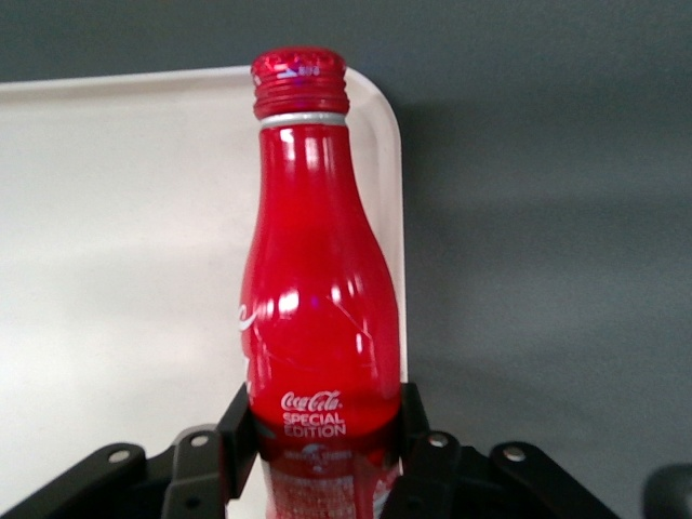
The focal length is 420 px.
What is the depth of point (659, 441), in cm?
19.4
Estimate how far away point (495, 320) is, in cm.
19.2
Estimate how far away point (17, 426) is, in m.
0.21
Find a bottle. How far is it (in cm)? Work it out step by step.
Pixel: (318, 302)
Endpoints: (243, 283), (391, 283)
Size in pixels = 391 - 243 = 148 px
True size: about 4.5 cm
Depth = focal length * true size / size in pixels = 420 * 4.5 / 148 = 12.8 cm
